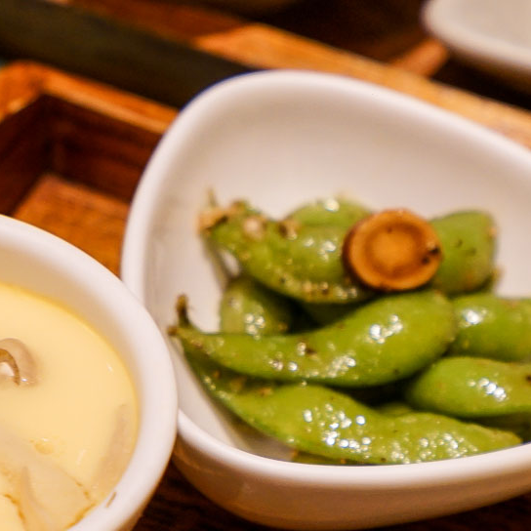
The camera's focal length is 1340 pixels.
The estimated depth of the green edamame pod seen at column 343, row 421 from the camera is 9.2 inches.
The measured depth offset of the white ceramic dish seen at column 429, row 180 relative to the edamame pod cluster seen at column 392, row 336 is 1.9 inches.
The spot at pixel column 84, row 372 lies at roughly 7.9 inches from the camera.
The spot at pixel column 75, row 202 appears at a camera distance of 12.0 inches.
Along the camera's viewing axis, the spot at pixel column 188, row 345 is 9.4 inches out.
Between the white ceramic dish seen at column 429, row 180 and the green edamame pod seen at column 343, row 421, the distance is 3.1 inches.
